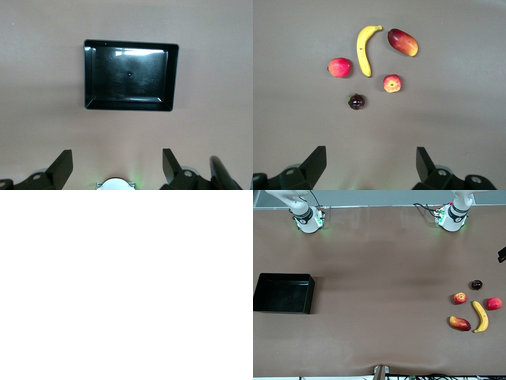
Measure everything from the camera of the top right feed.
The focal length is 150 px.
Estimate depth: the streaked red apple seen at 392,83. [cm]
approximately 54.5 centimetres
How wide do my fingers need to spread to hold the streaked red apple seen at 392,83 in cm?
approximately 6.5 centimetres
how wide the small dark round fruit seen at 357,102 is in cm?
approximately 6.0 centimetres
Give the depth of the smooth red fruit seen at 340,67 relative to the camera. [cm]
approximately 54.2 centimetres
Okay, and how long is the red-yellow mango-like fruit seen at 403,42 in cm?
approximately 11.9 centimetres
width of the smooth red fruit seen at 340,67 in cm?
approximately 8.0 centimetres
What width must the gripper clear to close on the red-yellow mango-like fruit seen at 403,42 in cm?
approximately 6.3 centimetres
